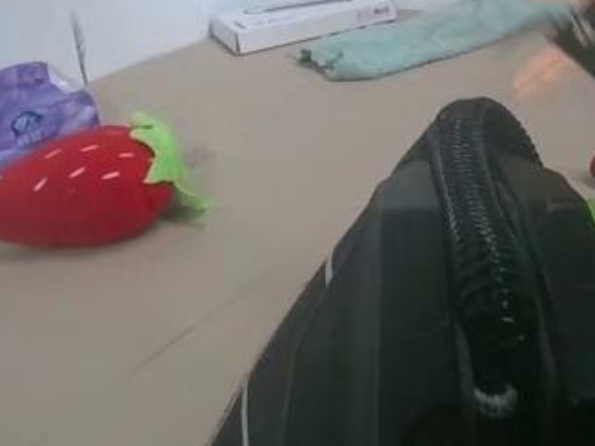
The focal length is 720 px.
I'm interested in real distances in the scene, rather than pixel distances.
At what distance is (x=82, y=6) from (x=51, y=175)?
1.179 ft

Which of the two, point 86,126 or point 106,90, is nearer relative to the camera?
point 86,126

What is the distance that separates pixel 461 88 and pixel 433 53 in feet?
0.28

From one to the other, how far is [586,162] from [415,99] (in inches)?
6.82

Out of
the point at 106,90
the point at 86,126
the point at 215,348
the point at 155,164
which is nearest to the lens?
the point at 215,348

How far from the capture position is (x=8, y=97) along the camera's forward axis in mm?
542

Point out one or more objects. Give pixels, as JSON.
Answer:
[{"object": "grid pouch", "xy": [417, 385]}]

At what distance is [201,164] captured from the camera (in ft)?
1.63

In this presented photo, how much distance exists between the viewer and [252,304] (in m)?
0.35

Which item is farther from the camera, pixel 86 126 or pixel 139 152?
pixel 86 126

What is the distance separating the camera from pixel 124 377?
0.32 m

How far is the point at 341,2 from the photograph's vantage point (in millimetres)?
783

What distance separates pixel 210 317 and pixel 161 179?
3.80 inches

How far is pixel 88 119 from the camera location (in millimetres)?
569

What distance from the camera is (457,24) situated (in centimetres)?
67.5

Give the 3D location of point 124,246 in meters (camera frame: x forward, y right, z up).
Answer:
(0.417, -0.094, -0.012)

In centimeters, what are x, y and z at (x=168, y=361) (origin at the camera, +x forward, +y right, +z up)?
(32.2, -5.4, -5.8)

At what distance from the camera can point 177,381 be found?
12.18 inches
